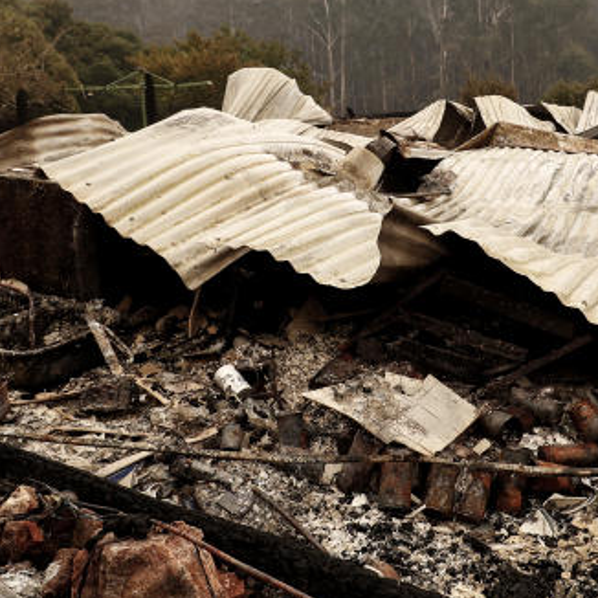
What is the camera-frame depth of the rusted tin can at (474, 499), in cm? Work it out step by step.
Edge pixels: (471, 471), (471, 522)
Actual span across the line of sight ≈ 17.2 cm
Apparent span = 522 − 471 = 51 px
Focal length ≈ 720 px
Distance from the camera = focal length × actual span / apparent span = 720 × 17.2 / 51 = 242.8 cm
